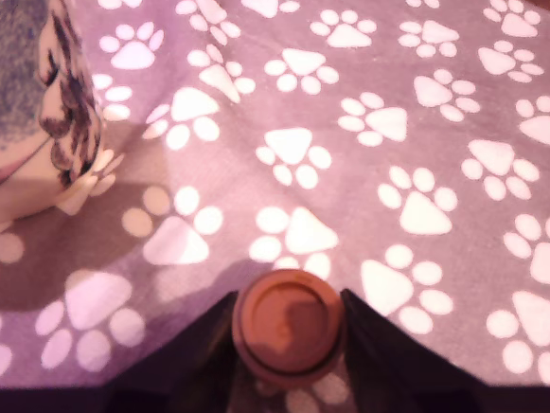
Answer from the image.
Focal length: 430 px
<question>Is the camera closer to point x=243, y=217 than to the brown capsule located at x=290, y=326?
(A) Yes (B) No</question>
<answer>(B)</answer>
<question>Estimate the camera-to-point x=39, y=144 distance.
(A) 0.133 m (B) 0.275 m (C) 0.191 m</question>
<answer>(A)</answer>
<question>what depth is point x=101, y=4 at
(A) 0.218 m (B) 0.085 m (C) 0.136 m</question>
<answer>(A)</answer>
